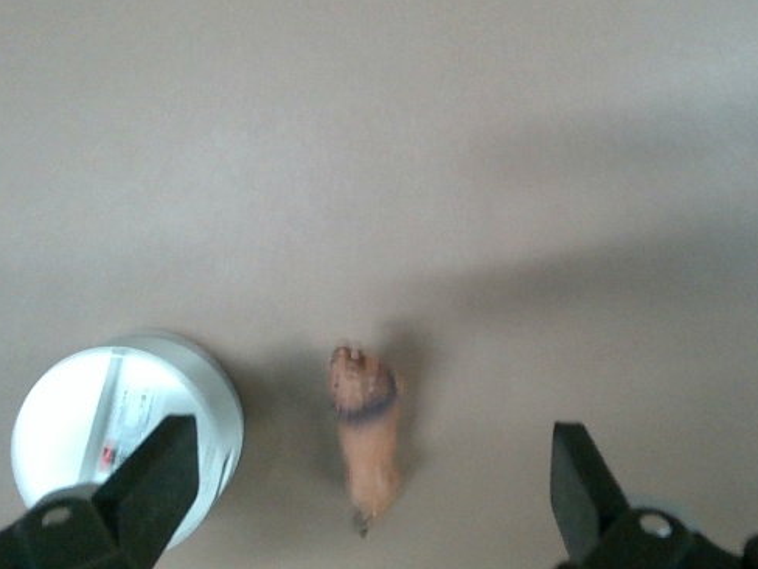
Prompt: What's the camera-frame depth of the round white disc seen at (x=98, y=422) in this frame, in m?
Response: 0.315 m

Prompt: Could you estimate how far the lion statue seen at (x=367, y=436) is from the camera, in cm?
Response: 29.4 cm

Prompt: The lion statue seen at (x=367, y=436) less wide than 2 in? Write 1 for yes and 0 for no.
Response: 1

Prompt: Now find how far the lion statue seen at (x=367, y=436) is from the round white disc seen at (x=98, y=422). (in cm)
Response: 14.5 cm

